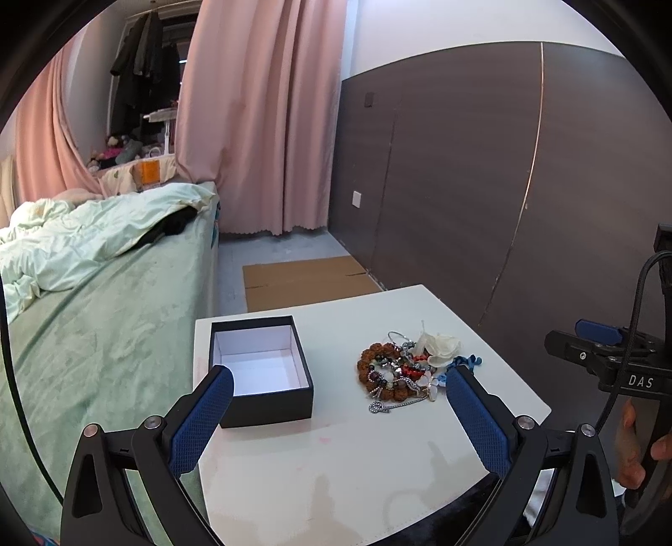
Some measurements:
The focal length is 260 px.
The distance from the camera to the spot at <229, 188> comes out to 1417mm.
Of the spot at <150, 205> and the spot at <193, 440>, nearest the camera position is the spot at <193, 440>.
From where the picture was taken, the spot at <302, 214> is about 1707mm away.
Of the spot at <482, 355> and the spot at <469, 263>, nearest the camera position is the spot at <482, 355>.
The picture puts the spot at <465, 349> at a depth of 361mm.
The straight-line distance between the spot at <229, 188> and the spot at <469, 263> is 1400mm.
